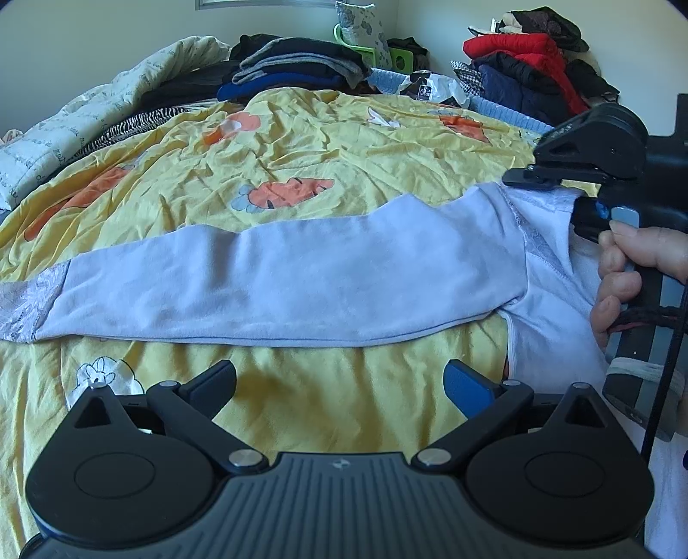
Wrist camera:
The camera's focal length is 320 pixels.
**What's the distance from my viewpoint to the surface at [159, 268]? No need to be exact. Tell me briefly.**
Looks like 20 centimetres.

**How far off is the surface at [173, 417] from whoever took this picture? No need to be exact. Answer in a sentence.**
The depth is 7 centimetres.

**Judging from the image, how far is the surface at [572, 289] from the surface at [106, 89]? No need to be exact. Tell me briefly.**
Best guess: 125 centimetres.

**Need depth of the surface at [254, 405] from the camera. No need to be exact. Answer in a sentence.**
The surface at [254, 405] sits about 15 centimetres away.

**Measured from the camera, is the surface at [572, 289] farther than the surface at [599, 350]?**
Yes

